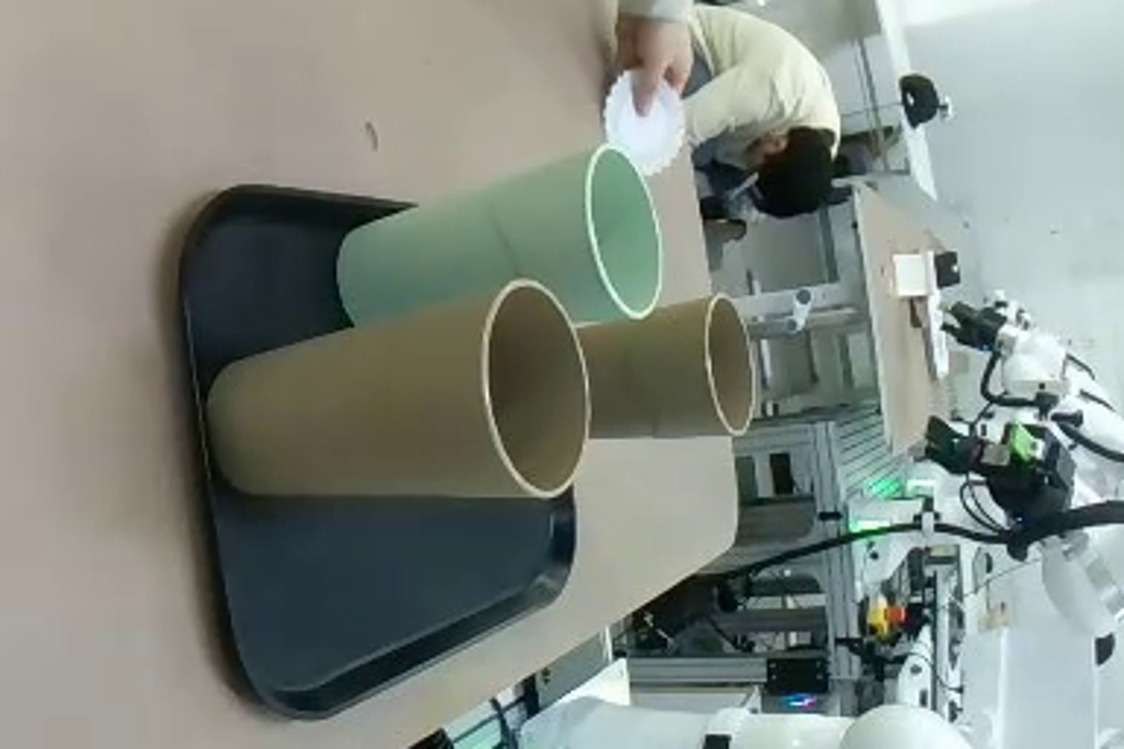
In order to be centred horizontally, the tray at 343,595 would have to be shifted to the right.
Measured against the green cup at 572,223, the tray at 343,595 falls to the left in the image.
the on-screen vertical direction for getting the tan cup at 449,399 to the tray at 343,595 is down
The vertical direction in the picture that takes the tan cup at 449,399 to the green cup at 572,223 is up.
